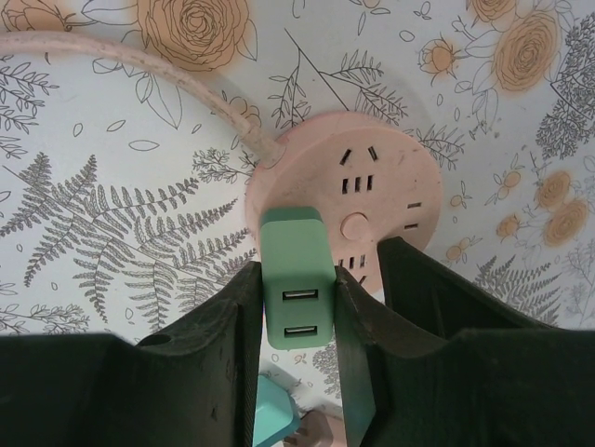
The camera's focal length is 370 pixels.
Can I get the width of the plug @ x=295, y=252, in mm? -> 26mm
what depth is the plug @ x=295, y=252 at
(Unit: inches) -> 5in
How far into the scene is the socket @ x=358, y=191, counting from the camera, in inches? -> 7in
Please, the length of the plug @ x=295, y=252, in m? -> 0.06m
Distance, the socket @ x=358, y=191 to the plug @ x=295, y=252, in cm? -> 5cm
